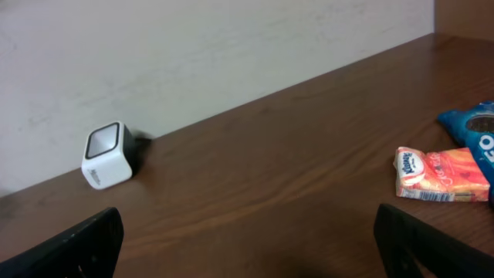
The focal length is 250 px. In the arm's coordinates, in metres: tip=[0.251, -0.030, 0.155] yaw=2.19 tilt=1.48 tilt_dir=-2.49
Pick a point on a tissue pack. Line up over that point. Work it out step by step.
Tissue pack: at (439, 175)
Spot straight below the gripper: below the picture
Error right in the picture ≈ 0.156 m
Error up in the picture ≈ 0.133 m
Picture right, in the arm's axes = (cos(yaw), sin(yaw)) = (cos(2.19), sin(2.19)) = (-0.580, 0.814)
Picture up, in the arm's axes = (-sin(yaw), cos(yaw)) = (-0.814, -0.580)
Move = error right * picture right + error up * picture up = 0.156 * (-0.580, 0.814) + 0.133 * (-0.814, -0.580) = (-0.199, 0.050) m
Goal = tip + move = (0.251, -0.030) + (-0.199, 0.050) = (0.052, 0.020) m
Length of the move = sqrt((-0.199)^2 + 0.050^2) = 0.205 m
Lined up before the move (within 0.02 m)? 0.205 >= 0.02, so no
